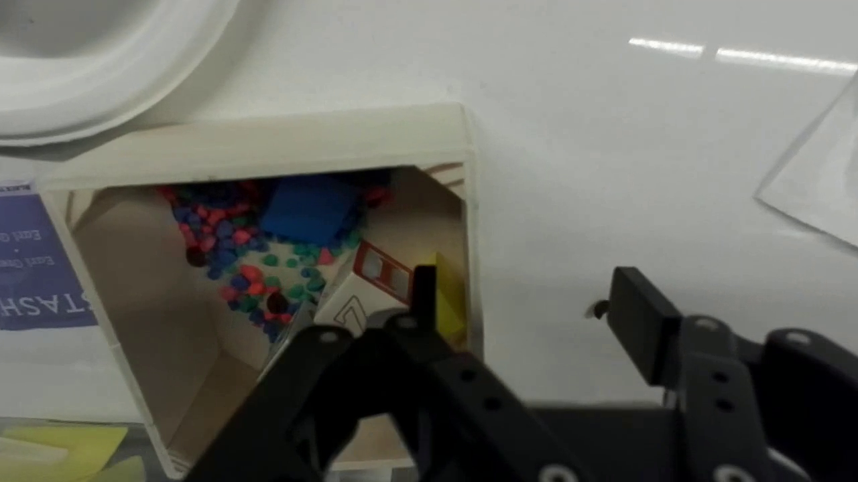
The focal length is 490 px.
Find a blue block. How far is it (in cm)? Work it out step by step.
Pixel: (314, 201)
Edges: (273, 193), (342, 222)
Size in the image = √((342 − 273)² + (222 − 193)²) = 75 px
Physical size ≈ 2.9 cm
Distance = focal length × physical size ÷ size in the image = 490 × 2.9 ÷ 75 = 18.9 cm
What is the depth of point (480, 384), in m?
0.09
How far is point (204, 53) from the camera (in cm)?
17.6
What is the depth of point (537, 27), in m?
0.19
